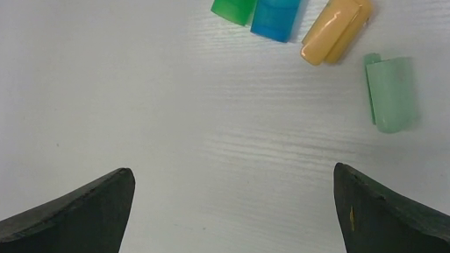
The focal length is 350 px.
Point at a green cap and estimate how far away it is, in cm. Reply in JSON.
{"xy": [234, 3], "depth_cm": 22.0}
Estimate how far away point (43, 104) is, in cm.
36.9
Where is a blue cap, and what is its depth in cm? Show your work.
Pixel: (279, 3)
Endpoints: (256, 8), (294, 18)
Size in pixels = sqrt((294 - 256)^2 + (18 - 8)^2) = 39 px
Real size ≈ 2.5 cm
Depth = focal length * real size / size in pixels = 350 * 2.5 / 39 = 22.4 cm
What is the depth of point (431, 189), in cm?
19.7
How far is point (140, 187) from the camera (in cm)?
31.9
